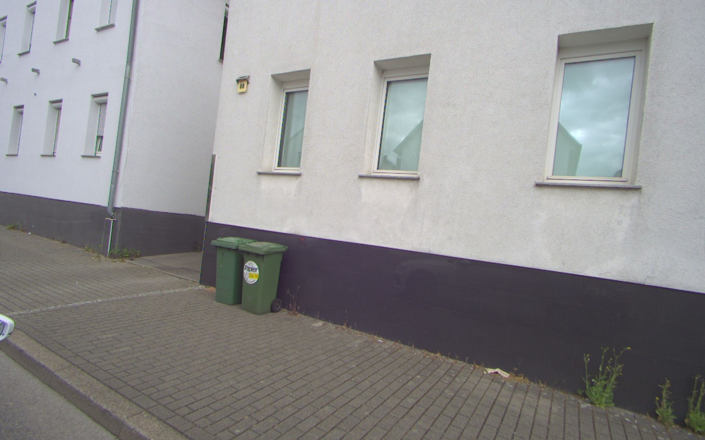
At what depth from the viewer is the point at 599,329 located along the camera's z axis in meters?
3.37

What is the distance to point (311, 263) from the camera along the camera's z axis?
16.6 feet

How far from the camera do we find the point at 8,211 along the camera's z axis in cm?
1056

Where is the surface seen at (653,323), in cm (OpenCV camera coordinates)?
(265, 80, 321)

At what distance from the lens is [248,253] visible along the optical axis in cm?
490

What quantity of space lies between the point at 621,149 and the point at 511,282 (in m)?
1.69

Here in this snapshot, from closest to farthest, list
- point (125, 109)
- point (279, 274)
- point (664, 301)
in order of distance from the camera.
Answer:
point (664, 301) < point (279, 274) < point (125, 109)

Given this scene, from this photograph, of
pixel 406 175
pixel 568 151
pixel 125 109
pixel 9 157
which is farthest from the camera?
pixel 9 157

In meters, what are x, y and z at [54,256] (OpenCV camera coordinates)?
(-6.14, 0.52, 7.41)

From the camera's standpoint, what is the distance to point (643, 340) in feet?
10.6

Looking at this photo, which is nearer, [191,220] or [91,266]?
[91,266]

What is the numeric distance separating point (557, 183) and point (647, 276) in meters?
1.17

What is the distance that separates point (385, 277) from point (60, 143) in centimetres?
958

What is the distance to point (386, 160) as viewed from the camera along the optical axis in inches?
196

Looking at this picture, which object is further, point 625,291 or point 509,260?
point 509,260

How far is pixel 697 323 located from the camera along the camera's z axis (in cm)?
307

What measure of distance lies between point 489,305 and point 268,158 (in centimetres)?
390

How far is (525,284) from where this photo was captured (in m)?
3.72

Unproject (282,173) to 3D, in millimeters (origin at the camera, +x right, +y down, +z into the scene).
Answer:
(-1109, -835, 5600)

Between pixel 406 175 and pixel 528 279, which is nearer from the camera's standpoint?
pixel 528 279

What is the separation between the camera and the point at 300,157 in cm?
571

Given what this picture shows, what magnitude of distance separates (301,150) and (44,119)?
28.6ft

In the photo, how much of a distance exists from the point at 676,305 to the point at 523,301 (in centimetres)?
121
